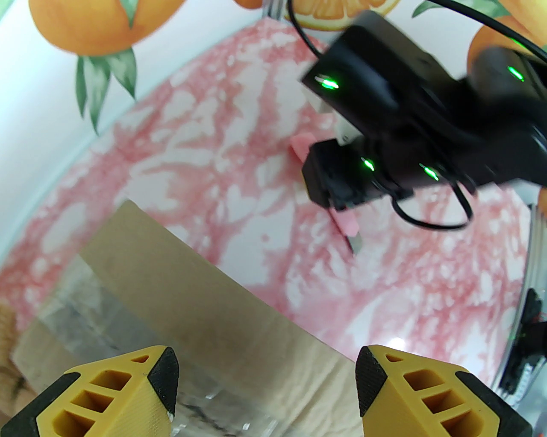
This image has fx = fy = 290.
- I want to know how far the surface at (148,324) is from the surface at (81,80).
- approx. 326 mm
- Give me the range from the camera to the box located at (191,298).
- approx. 131 mm
- Depth to the surface at (498,236), please.
- approx. 366 mm
- How far is the knife located at (348,223) from where the picture was taken?
- approx. 335 mm
- For this image, is the surface at (406,56) less than 300 mm away from the camera? Yes or no?
- yes
- Check whether the distance from the camera to the surface at (506,190) is below 700 mm. Yes or no?
- yes
- Could you estimate how far the surface at (148,324) is from the camera?
- approx. 122 mm
- If I'm looking through this camera, how far away is the surface at (381,62)?
- approx. 126 mm
